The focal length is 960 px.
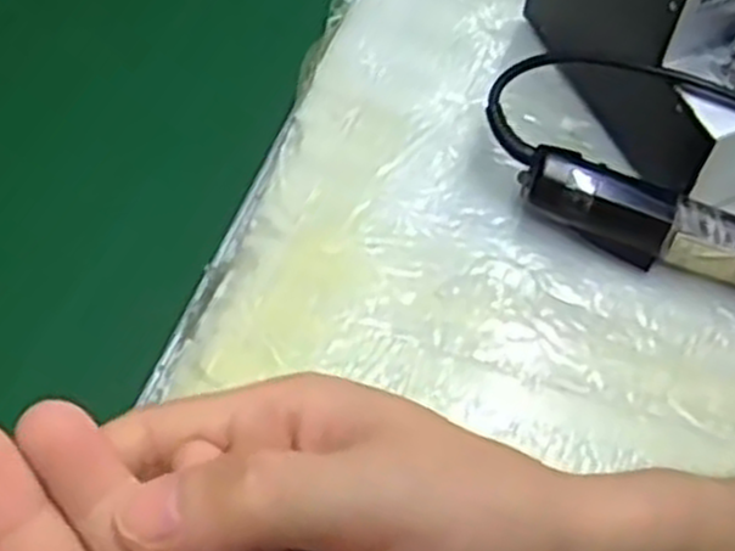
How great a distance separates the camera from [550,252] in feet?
1.743

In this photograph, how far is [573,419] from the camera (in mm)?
478

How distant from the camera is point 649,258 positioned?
51.8cm

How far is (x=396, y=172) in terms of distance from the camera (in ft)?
1.809

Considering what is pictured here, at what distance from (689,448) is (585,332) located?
0.257 feet

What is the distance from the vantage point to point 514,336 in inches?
19.67

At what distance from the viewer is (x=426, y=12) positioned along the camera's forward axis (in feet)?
2.053

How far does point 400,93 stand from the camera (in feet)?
1.936

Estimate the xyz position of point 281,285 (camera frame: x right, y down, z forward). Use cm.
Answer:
(-4.4, 0.5, 51.1)

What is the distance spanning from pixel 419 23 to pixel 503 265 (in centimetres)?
19.2

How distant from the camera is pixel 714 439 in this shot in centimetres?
47.4

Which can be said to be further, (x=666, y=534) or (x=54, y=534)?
(x=666, y=534)

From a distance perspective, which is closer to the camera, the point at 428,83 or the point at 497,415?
the point at 497,415

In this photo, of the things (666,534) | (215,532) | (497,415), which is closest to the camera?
(215,532)

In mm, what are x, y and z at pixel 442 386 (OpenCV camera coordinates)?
(38, 55, 487)

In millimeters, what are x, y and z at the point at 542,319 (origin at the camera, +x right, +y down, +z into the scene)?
(93, 23, 508)

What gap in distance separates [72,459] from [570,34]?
0.438m

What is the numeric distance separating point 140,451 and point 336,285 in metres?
0.274

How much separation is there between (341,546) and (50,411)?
7.3 centimetres

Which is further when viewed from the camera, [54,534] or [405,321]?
[405,321]

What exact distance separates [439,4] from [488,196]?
160 mm

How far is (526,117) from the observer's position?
0.587 m

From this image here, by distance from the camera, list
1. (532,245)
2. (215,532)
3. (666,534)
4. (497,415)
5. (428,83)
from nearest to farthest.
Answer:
(215,532) < (666,534) < (497,415) < (532,245) < (428,83)
